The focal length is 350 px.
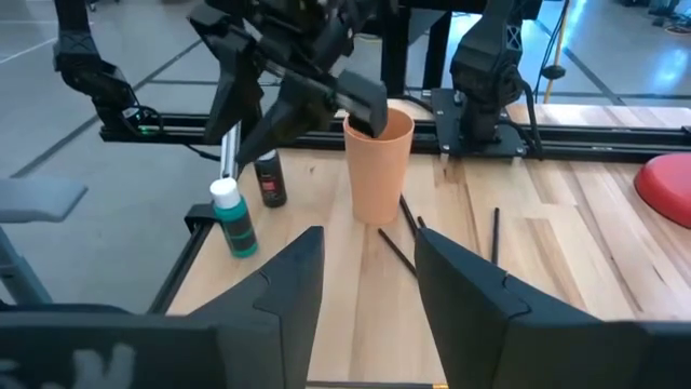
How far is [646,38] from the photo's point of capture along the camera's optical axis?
3075 mm

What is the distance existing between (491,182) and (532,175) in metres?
0.06

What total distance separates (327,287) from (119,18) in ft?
16.01

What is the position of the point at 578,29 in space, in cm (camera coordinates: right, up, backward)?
(224.8, 159.1, -330.1)

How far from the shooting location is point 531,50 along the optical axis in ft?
9.40

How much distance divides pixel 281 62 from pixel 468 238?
293 millimetres

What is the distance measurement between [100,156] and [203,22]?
2.12 metres

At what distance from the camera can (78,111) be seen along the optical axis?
7.796 feet

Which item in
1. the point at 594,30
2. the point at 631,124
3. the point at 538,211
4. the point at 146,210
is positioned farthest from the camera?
the point at 594,30

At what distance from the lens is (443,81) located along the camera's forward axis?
130.9 cm

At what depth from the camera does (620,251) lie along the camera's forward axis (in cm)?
39.8

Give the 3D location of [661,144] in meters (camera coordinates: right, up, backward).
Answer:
(0.490, 0.080, -0.532)

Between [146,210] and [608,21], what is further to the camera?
[608,21]

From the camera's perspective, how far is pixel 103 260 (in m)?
1.42

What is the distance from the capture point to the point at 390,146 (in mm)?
353

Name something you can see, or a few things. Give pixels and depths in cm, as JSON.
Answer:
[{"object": "tapered matte cup", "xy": [377, 163], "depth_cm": 36.9}, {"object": "dark bottle", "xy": [270, 177], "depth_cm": 43.7}, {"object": "white-capped teal bottle", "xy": [233, 216], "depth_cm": 36.8}]

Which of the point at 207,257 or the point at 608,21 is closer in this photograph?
the point at 207,257

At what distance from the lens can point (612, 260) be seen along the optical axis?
1.273 feet
